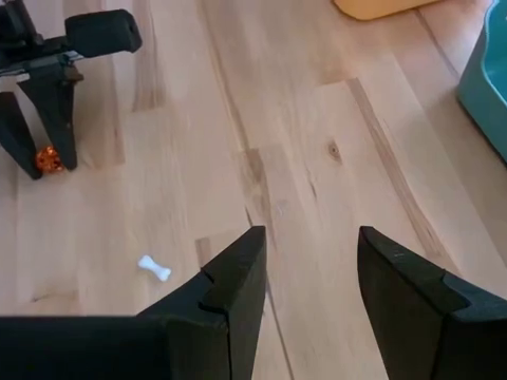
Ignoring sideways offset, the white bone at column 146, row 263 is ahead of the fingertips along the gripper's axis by 12.0 cm.
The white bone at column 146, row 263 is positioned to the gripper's left.
